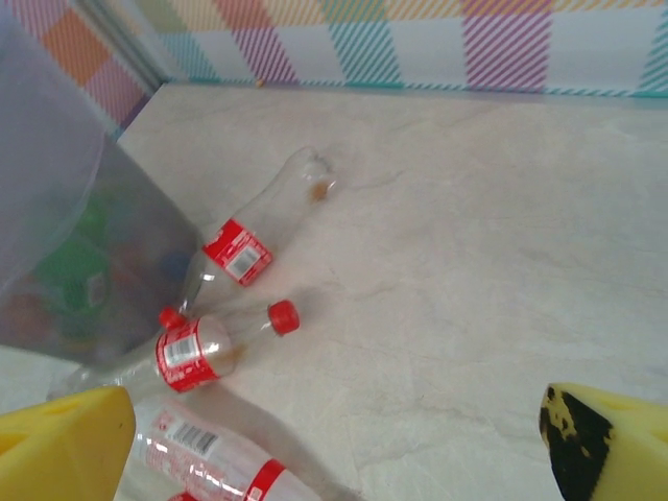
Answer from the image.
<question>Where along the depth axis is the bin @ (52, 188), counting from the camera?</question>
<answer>About 11.6 inches.</answer>
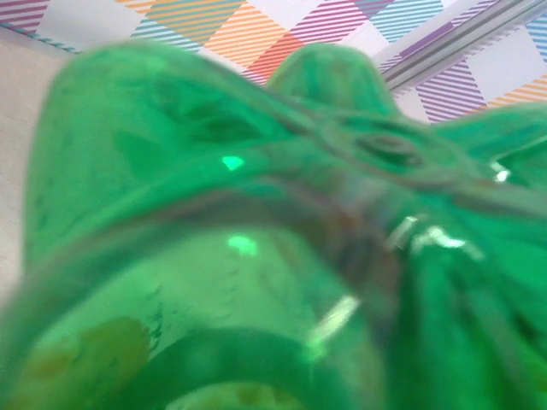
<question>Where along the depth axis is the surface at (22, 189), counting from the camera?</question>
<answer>About 12.1 inches.</answer>
